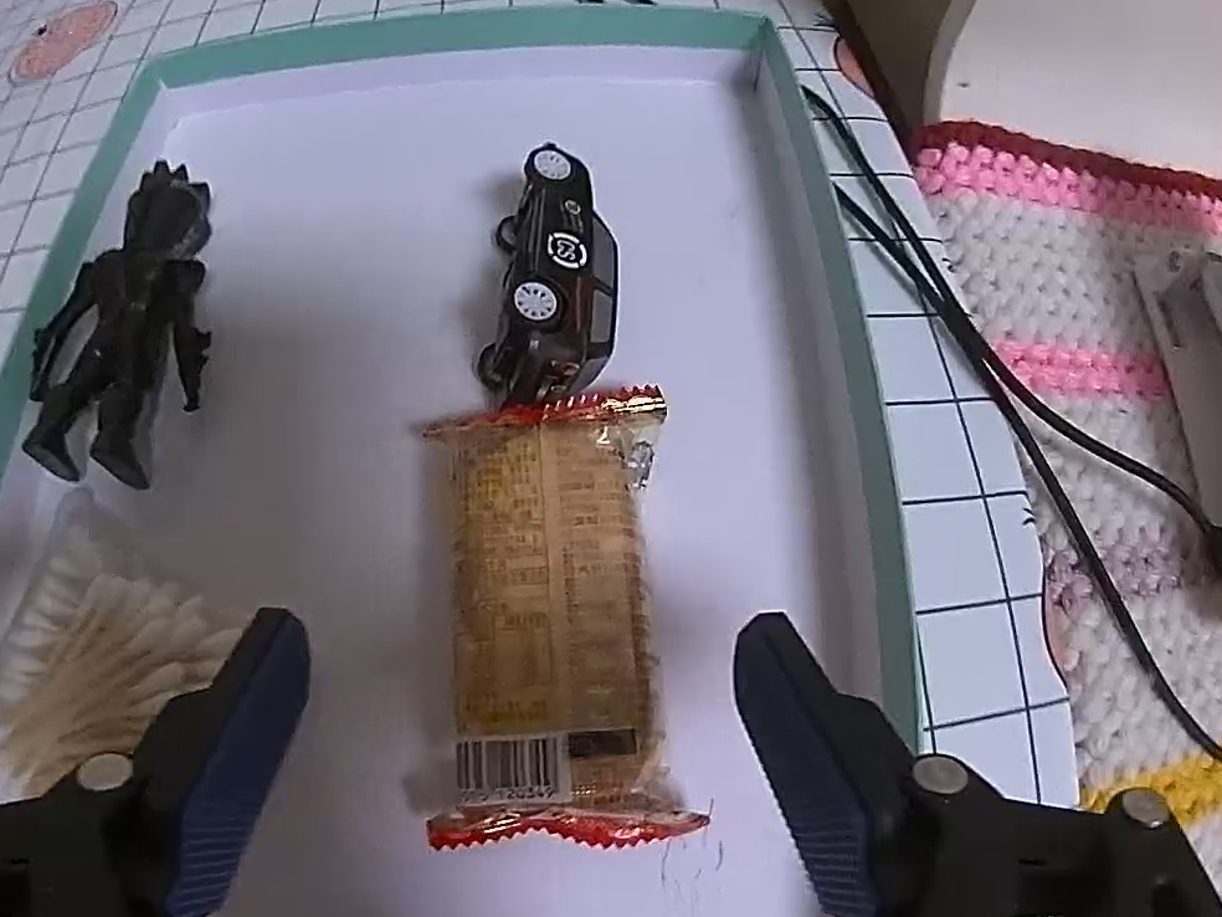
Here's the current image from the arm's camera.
From where the picture was taken, the black toy car is about 7 inches away.
Of the tray and the snack pack seen at (552, 638), the camera is closer to the snack pack.
To fit around the black toy car, the fingers should spread 1 inch.
The vector from the tray seen at (359, 155) to the snack pack seen at (552, 638) has a length of 7 inches.
